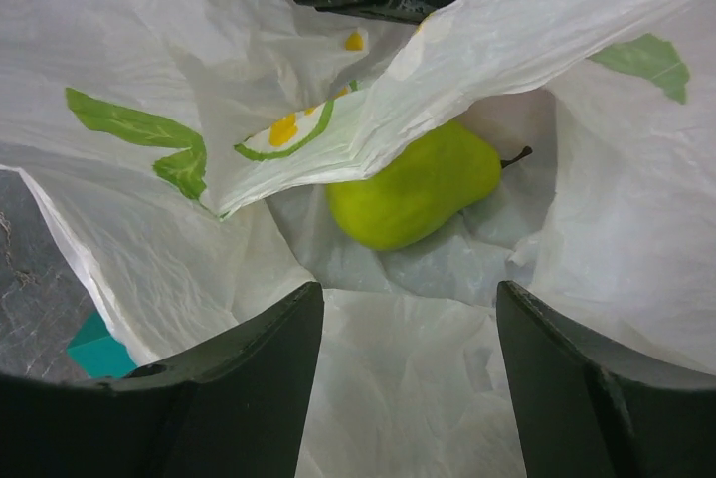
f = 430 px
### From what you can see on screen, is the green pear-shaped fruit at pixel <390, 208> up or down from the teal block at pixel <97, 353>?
up

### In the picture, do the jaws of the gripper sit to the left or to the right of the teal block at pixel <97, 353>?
right

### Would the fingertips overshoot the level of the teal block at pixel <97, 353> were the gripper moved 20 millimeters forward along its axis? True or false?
true

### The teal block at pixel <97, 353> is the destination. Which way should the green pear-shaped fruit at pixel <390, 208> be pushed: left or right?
left

